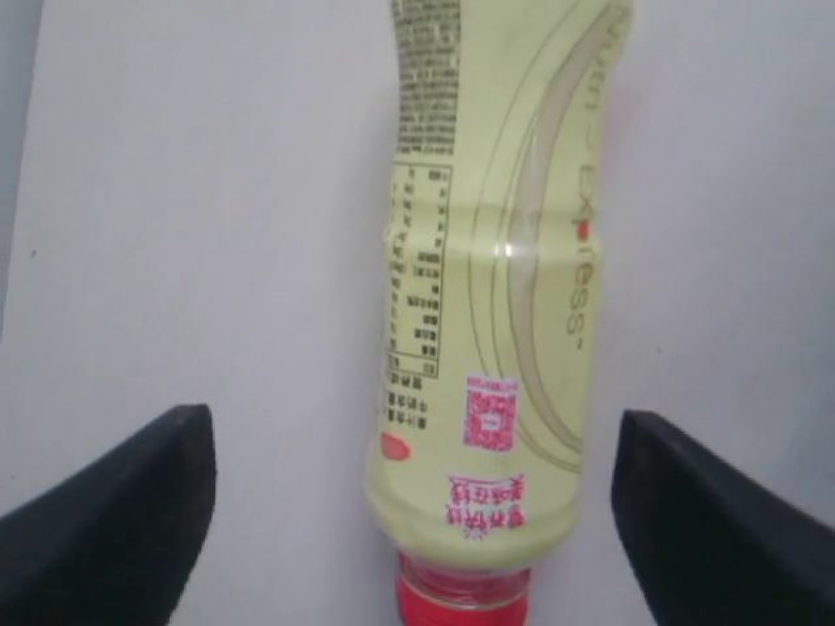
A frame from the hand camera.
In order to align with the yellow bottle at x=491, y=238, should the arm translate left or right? right
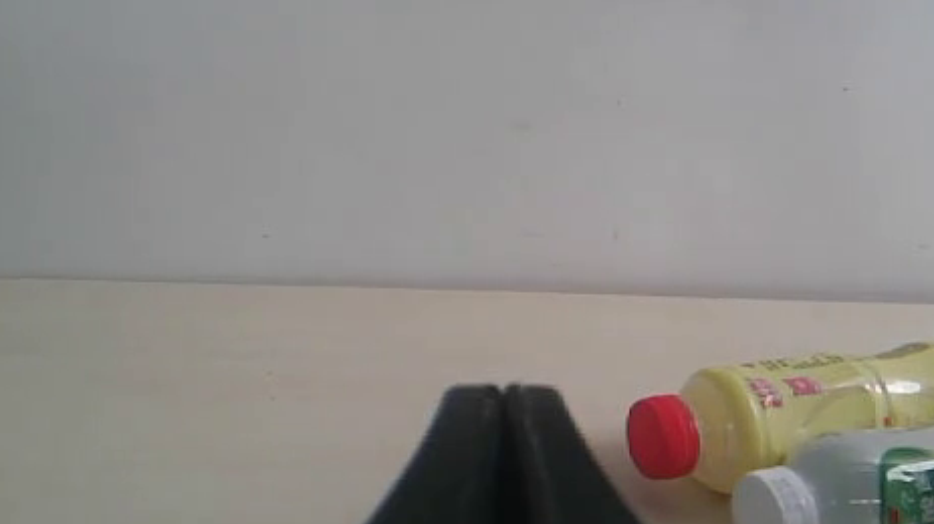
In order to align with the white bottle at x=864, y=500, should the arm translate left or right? right
